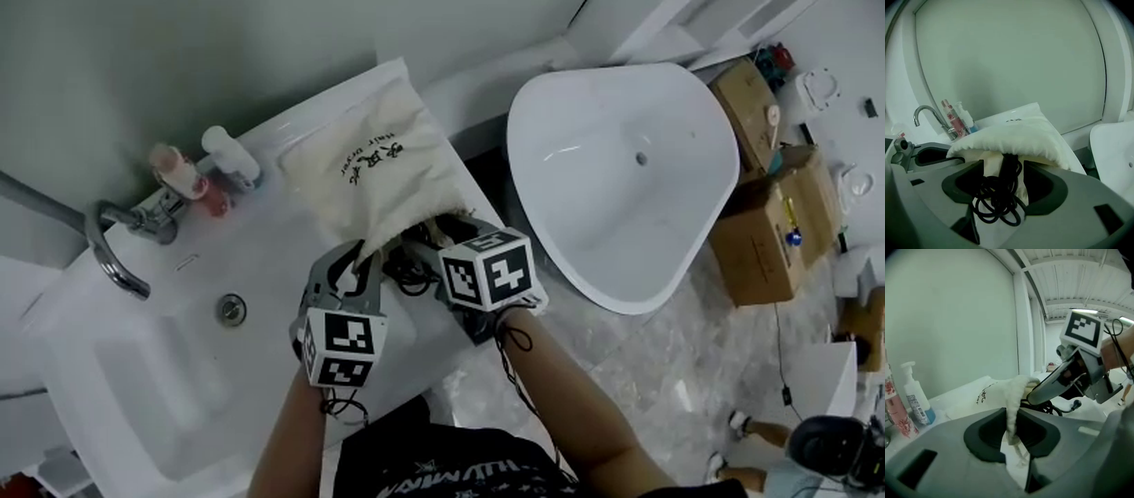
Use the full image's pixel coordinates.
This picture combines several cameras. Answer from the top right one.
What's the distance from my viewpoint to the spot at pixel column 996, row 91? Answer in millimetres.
about 418 millimetres
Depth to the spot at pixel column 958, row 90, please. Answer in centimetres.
about 41.0 centimetres
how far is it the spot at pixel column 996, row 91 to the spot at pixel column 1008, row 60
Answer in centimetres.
about 19.0 centimetres
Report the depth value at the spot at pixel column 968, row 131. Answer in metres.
about 0.337 metres
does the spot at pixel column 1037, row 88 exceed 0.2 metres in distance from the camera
yes
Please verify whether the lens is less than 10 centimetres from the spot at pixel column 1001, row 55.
no
